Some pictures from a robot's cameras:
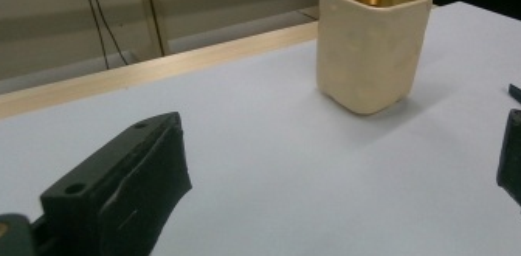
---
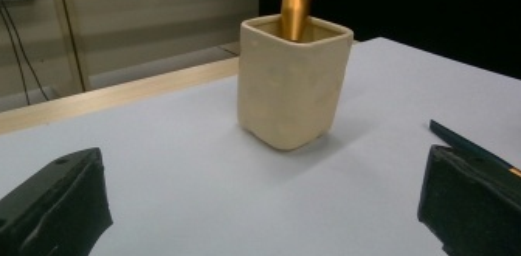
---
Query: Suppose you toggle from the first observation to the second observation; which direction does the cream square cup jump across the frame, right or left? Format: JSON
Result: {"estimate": "left"}
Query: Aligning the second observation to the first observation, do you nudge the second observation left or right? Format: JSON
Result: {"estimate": "right"}
